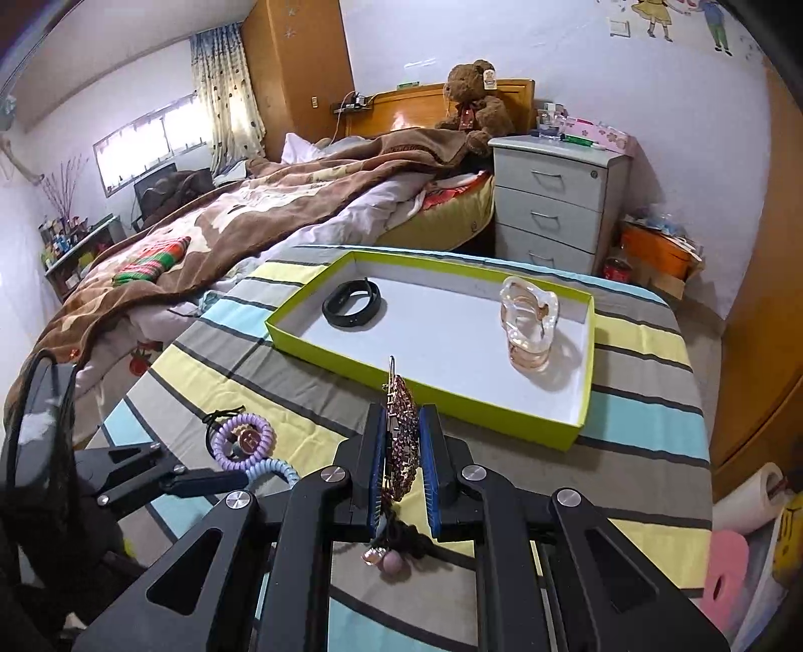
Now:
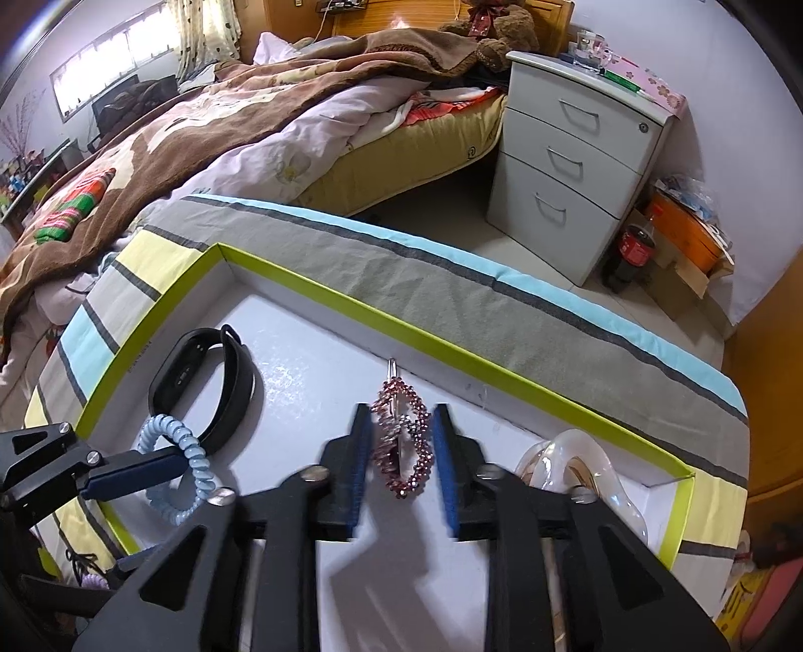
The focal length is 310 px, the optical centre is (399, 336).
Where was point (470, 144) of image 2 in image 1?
[472, 220]
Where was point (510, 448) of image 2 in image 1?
[500, 308]
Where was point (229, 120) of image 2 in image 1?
[287, 208]
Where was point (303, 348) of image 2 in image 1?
[402, 289]
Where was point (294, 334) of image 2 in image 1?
[396, 286]
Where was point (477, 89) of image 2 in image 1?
[471, 174]
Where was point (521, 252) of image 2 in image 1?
hidden
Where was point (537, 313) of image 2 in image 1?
[506, 270]
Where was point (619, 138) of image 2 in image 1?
[579, 189]
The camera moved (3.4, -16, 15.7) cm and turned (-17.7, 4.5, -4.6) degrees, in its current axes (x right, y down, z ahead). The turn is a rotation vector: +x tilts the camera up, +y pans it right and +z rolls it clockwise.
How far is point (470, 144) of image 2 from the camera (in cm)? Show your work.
Same point in image 1: (472, 220)
Lens distortion: too large to triangulate
Depth by eye: about 66.6 cm
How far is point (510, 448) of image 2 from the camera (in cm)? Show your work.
Same point in image 1: (500, 308)
Lens distortion: too large to triangulate
Depth by eye: about 12.3 cm
